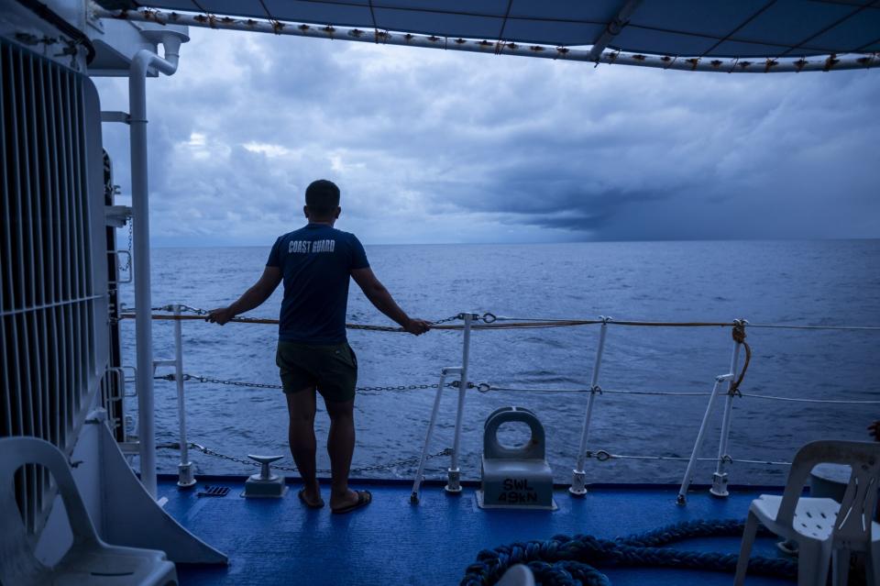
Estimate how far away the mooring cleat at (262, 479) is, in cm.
314.6
